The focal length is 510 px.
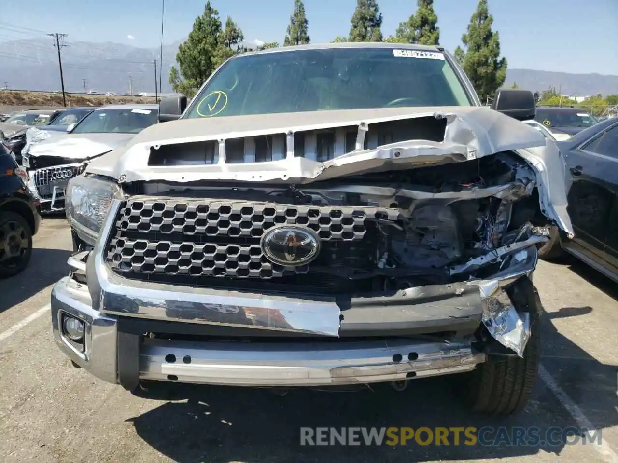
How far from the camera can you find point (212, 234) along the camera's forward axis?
2242mm

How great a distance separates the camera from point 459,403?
3.11 metres

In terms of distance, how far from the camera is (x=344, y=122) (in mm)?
2447

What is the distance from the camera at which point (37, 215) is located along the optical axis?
591 cm

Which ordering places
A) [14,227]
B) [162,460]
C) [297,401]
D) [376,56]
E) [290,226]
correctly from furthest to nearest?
[14,227] > [376,56] > [297,401] > [162,460] > [290,226]

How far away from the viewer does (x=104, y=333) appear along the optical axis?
2279 millimetres

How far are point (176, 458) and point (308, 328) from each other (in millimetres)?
1145

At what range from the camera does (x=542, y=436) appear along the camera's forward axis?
2834 millimetres

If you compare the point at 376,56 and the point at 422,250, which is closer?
the point at 422,250

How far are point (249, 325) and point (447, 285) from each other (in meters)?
0.92

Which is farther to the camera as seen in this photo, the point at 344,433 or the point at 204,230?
the point at 344,433

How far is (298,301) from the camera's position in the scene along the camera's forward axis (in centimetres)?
220

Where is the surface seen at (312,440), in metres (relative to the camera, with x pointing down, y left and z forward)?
(1.15, -0.02, 2.79)

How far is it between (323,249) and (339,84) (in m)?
1.87

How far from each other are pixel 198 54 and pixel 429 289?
2555 centimetres

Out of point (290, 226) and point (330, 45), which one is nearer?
point (290, 226)

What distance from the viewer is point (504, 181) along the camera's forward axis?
2.58 metres

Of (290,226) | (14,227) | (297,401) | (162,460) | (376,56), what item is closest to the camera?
(290,226)

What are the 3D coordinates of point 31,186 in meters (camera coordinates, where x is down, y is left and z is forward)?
(-0.69, 4.24, 7.74)

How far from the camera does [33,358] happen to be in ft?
12.2

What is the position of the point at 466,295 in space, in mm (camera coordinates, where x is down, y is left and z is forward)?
(291, -710, 2287)

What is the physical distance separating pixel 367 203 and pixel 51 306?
1.70m

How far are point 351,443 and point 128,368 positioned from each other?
1.28m
